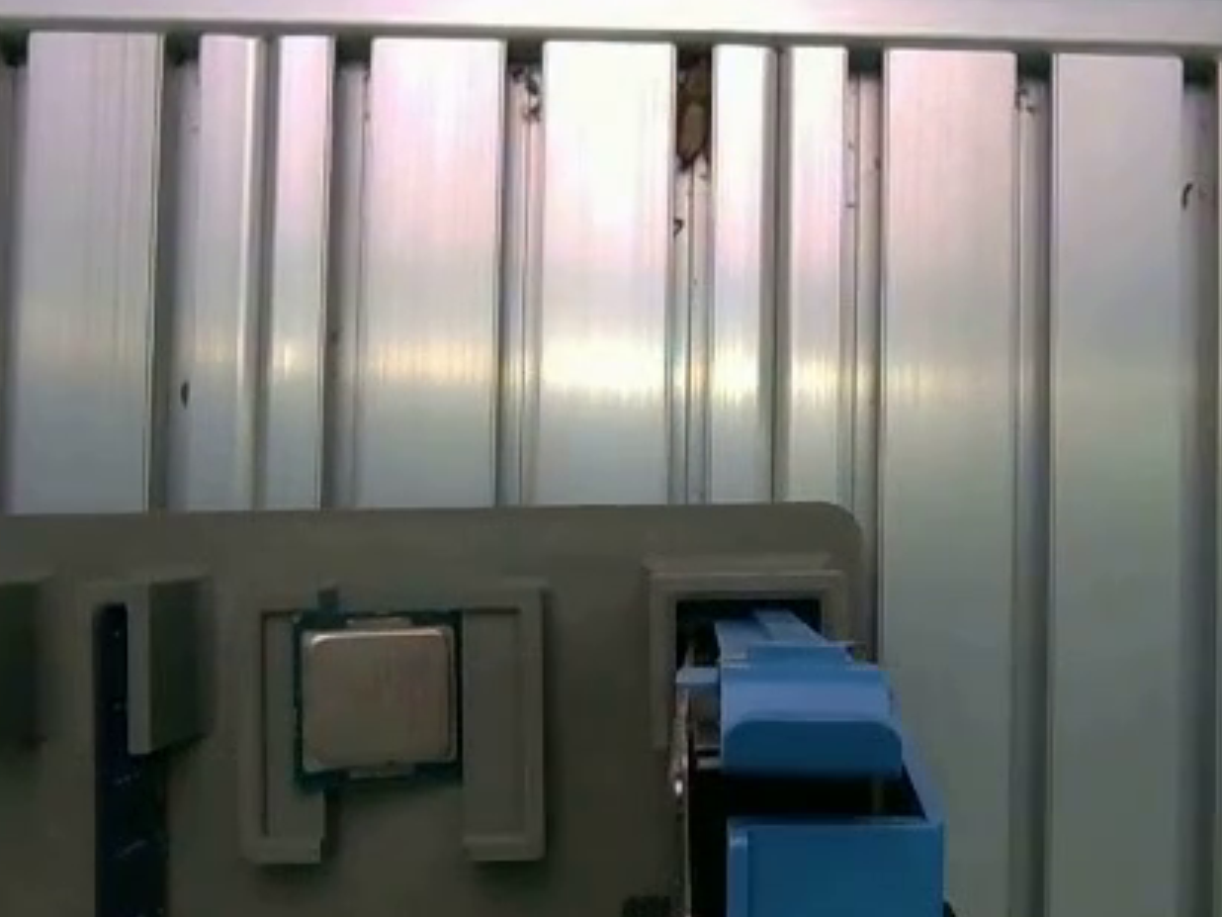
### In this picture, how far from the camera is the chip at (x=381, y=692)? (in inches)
10.0 in

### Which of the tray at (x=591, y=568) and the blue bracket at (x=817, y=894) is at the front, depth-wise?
the blue bracket

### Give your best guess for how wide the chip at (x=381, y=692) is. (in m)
0.032 m

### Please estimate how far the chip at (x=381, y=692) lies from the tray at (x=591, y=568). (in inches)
2.1 in

